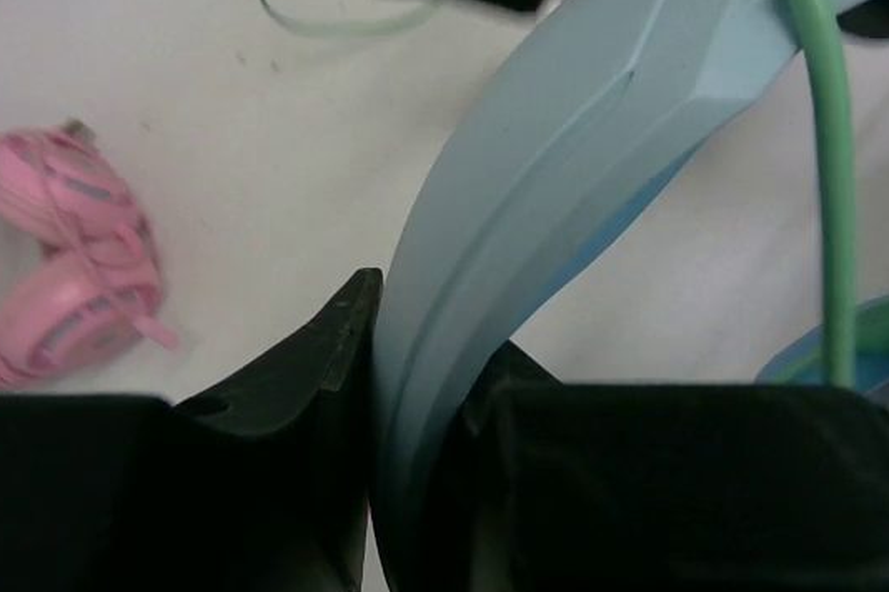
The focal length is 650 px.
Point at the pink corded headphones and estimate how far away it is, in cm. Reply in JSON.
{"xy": [94, 295], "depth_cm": 39.4}
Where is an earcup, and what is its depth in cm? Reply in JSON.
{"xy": [5, 180], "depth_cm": 38.6}
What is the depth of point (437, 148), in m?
0.49
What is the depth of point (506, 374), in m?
0.09
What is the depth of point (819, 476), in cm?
3.1
